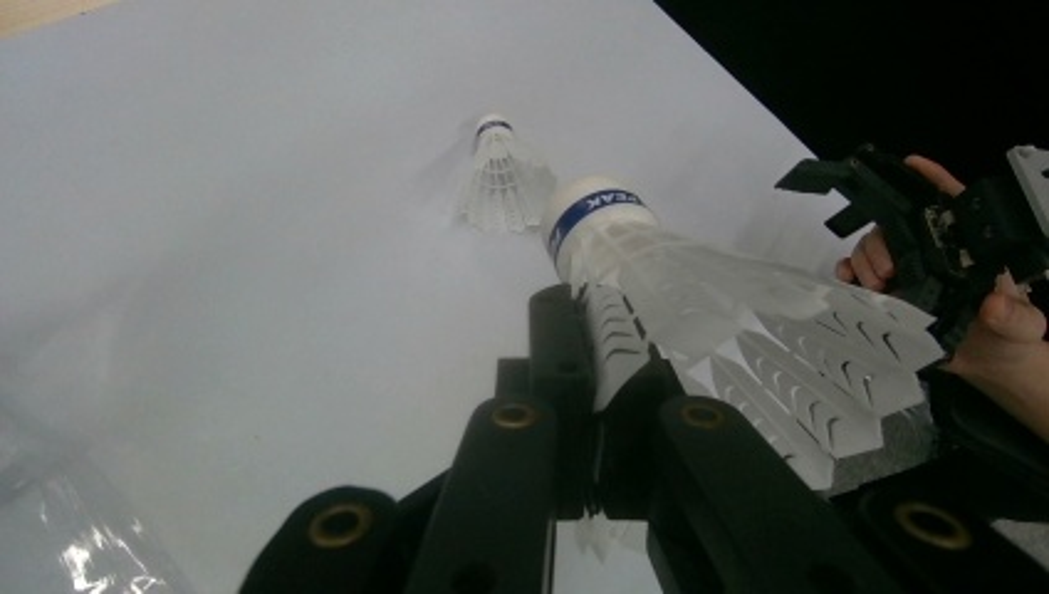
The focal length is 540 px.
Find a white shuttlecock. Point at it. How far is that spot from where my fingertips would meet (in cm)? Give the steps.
Where the fingertips would meet: at (570, 332), depth ≈ 11.4 cm
White shuttlecock: at (510, 181), depth ≈ 37.0 cm
Forward = object depth - fingertip depth = 37.0 - 11.4 = 25.6 cm
Right of the fingertips ≈ -1.9 cm
Down from the fingertips ≈ -8.7 cm
Total distance = √(forward² + right² + down²) = √(25.6² + (-1.9)² + (-8.7)²) = 27.1 cm
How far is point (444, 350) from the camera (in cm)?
31.6
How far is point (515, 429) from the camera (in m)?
0.069
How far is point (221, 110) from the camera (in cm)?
31.8
